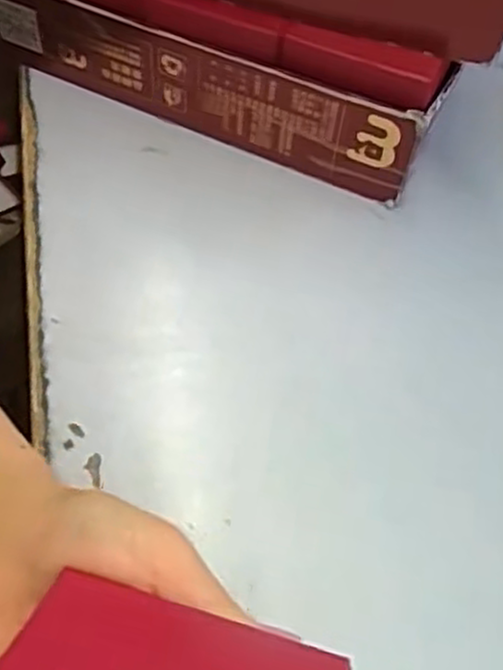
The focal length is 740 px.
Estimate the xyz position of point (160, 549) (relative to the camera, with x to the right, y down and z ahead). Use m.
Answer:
(-0.030, 0.066, 0.249)

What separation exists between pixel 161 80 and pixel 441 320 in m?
0.228

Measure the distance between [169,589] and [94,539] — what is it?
2.8 centimetres

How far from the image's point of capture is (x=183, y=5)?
40.7 cm

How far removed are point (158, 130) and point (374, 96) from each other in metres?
0.156

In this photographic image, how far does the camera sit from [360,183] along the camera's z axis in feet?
1.475

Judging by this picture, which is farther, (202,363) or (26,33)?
(26,33)

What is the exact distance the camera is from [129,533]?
251 mm

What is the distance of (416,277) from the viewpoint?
0.429 meters

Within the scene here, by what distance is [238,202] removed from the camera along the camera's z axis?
0.458m

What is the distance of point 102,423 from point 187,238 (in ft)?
0.426

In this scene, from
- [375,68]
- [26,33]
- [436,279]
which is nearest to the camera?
[375,68]

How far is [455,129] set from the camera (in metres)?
0.484

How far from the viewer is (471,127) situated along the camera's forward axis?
49.2 centimetres

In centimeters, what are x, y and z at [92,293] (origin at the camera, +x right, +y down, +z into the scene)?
(-9.0, -2.5, 41.2)

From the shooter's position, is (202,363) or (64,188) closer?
(202,363)

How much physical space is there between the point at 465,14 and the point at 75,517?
301 mm

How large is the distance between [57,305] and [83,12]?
0.190 m

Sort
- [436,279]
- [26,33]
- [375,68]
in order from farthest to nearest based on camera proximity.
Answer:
[26,33] → [436,279] → [375,68]

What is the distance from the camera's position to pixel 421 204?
1.491 ft

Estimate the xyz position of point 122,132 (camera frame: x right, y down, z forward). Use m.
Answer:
(-0.087, -0.137, 0.475)

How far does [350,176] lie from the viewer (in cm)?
44.9

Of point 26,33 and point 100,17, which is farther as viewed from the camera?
point 26,33
